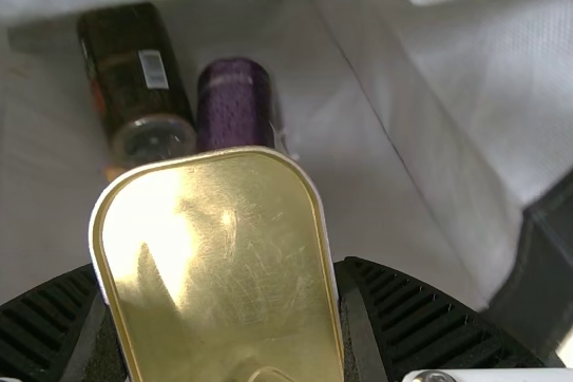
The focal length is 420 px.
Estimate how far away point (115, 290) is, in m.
0.096
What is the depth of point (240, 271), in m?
0.098
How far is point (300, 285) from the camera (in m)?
0.100
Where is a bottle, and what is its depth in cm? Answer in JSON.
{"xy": [139, 81], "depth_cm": 28.2}
